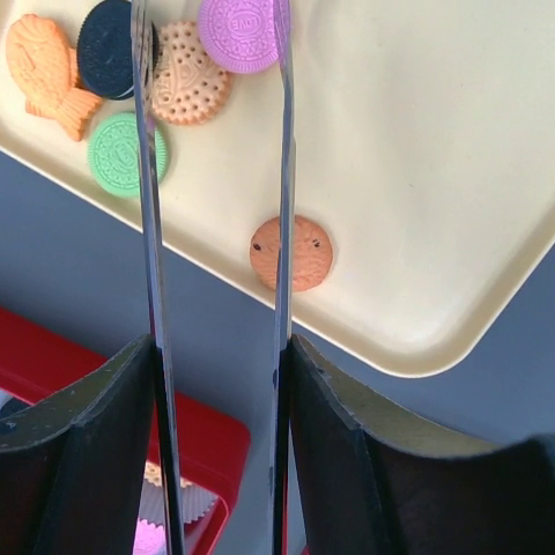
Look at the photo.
### In which direction, left or right, would the pale yellow plastic tray @ (x=449, y=116) travel across the frame if it were brought toward the middle?
left

### Would the pale yellow plastic tray @ (x=449, y=116) be on the right or left hand side of a person facing the camera head-on?
left

